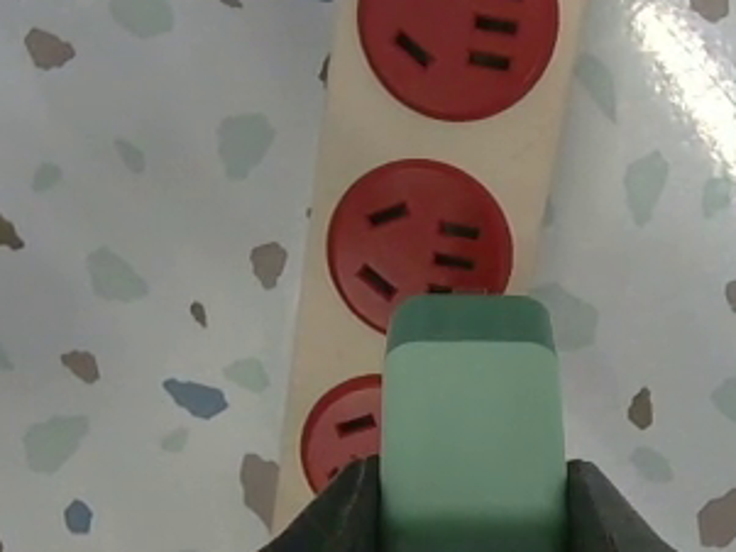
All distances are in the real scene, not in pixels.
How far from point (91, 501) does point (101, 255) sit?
66mm

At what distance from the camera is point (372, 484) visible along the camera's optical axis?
13.2 cm

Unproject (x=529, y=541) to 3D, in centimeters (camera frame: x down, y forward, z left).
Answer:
(3.5, 12.5, -2.1)

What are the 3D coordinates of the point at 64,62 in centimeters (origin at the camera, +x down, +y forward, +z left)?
(-4.7, 22.7, 6.6)

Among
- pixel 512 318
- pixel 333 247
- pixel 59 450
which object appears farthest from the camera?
pixel 59 450

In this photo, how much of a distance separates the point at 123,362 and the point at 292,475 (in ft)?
0.19

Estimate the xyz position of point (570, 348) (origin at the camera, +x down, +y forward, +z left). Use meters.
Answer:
(0.017, 0.221, -0.047)

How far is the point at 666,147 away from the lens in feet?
0.68

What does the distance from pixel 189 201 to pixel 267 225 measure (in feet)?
0.06

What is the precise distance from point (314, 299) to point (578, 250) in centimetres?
6.1

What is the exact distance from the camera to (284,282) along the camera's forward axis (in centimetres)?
23.0

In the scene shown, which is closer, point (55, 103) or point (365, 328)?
point (365, 328)

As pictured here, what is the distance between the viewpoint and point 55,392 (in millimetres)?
248

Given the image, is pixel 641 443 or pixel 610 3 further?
pixel 641 443

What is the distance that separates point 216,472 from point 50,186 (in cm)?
7.9

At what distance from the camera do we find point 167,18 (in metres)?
0.22

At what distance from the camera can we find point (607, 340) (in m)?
0.22

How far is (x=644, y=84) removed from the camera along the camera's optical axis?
0.669 ft

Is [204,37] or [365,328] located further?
[204,37]

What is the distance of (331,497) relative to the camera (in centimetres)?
12.4

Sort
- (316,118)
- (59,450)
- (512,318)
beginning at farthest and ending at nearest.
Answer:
(59,450)
(316,118)
(512,318)

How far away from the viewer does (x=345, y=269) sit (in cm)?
19.4

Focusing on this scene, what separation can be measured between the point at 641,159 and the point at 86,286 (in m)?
0.13
